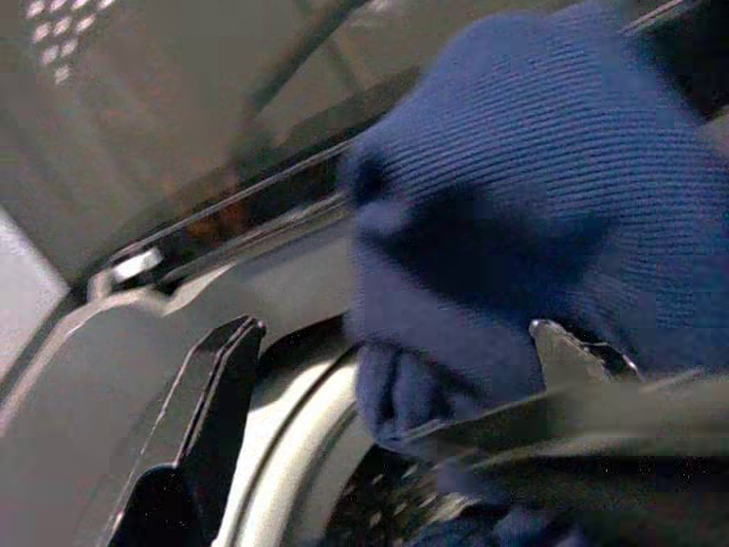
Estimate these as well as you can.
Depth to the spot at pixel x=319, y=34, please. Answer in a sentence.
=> The camera is separated from the spot at pixel x=319, y=34 by 10.3 inches.
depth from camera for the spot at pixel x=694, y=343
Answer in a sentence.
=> The spot at pixel x=694, y=343 sits 3.5 inches from the camera.
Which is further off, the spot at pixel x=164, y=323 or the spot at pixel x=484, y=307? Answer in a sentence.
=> Given the spot at pixel x=164, y=323 and the spot at pixel x=484, y=307, the farther one from the lens is the spot at pixel x=164, y=323.
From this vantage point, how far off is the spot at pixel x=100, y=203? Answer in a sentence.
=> The camera depth at the spot at pixel x=100, y=203 is 12.1 inches.
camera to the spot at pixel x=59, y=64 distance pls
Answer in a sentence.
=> The distance from the camera to the spot at pixel x=59, y=64 is 10.7 inches.
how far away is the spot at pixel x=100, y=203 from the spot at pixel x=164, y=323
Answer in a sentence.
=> The real-world distance between the spot at pixel x=164, y=323 and the spot at pixel x=100, y=203 is approximately 3.7 inches.
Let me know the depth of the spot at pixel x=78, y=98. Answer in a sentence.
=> The depth of the spot at pixel x=78, y=98 is 11.0 inches.
